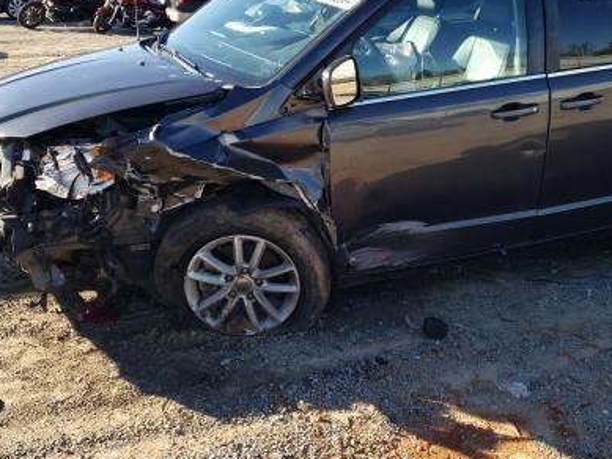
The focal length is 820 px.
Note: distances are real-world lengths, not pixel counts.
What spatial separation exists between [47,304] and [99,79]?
121cm

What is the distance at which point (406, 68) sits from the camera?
13.0 ft

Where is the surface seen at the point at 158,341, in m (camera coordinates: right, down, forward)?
(-0.71, 0.54, 4.04)

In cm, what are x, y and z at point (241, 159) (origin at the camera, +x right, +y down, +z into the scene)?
(-29, -32, 377)

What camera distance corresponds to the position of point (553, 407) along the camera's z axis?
11.6 feet

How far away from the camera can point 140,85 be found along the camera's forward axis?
402cm

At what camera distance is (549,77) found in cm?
418

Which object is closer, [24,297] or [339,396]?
[339,396]

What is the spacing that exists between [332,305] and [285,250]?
0.63 meters

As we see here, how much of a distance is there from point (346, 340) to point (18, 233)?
5.24 ft

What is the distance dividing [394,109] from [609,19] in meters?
1.44

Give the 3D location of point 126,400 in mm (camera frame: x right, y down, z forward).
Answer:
(-761, 727, 3612)

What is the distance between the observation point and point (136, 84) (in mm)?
4048

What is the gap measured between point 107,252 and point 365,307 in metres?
1.39

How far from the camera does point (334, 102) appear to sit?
3.78 m

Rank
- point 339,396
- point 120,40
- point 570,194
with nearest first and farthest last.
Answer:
1. point 339,396
2. point 570,194
3. point 120,40

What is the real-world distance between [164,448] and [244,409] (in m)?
0.39

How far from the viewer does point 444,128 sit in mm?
3979

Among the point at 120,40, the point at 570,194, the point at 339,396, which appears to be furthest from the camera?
the point at 120,40

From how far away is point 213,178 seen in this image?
380 centimetres

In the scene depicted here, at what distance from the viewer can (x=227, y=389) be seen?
368 cm

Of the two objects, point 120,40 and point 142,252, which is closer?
point 142,252
